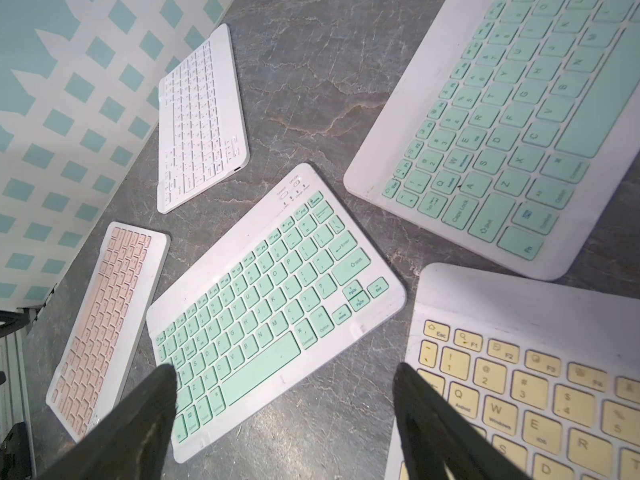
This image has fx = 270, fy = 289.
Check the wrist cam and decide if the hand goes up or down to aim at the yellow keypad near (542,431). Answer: Go down.
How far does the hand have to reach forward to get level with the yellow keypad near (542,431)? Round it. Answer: That'd be 0.02 m.
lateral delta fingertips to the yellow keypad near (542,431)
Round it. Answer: I'd say 0.13 m to the right.
